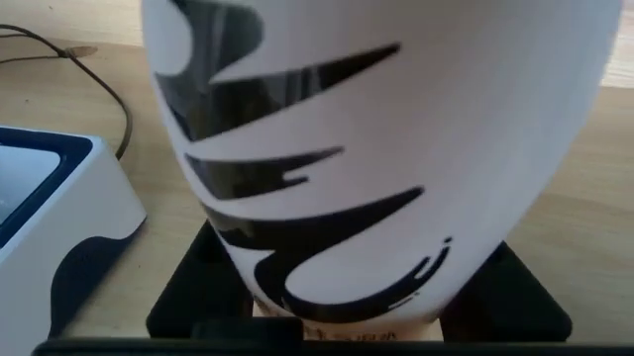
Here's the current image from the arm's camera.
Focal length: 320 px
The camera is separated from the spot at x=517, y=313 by 2.7 in.
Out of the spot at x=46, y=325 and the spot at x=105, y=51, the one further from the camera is the spot at x=105, y=51.
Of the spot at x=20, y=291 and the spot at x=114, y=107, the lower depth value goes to the spot at x=20, y=291.
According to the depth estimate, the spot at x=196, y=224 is 8.7 in from the camera.
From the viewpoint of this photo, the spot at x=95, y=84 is 15.0 in away.
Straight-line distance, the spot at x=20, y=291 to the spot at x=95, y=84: 12.7 in.
